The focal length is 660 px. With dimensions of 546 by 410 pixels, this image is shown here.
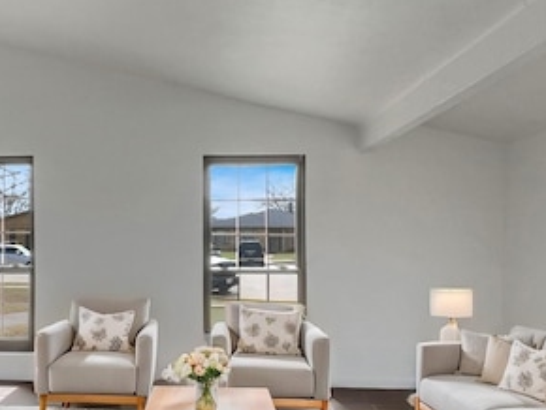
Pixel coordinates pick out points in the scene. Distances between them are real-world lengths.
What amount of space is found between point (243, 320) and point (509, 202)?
280cm

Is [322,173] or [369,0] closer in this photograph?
[369,0]

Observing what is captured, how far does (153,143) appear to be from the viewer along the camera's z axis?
6.38 meters

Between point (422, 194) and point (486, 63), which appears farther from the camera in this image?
point (422, 194)

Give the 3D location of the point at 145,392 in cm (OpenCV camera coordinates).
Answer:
(-98, 145, 491)

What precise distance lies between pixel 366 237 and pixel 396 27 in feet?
9.34

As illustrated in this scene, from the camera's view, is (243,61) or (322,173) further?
(322,173)

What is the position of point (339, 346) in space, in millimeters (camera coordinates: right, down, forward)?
(633, 1385, 6394)

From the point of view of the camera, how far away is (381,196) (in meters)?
6.53

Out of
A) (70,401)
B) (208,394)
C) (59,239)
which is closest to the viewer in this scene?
(208,394)

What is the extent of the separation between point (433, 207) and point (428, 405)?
231cm

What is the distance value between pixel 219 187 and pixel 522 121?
2.68 m

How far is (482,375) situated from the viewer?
4.75 metres

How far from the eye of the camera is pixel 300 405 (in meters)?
4.89

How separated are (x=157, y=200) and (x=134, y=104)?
3.13ft

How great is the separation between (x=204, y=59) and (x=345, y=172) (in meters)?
1.88

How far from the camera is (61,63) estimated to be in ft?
20.9

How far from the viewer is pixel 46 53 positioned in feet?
20.7

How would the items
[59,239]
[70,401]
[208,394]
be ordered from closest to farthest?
[208,394], [70,401], [59,239]

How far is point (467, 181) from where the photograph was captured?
6585mm

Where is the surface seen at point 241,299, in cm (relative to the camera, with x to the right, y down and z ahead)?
(-32, 95, 646)

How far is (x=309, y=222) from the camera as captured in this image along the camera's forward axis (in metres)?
6.46

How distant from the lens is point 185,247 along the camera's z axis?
6322mm
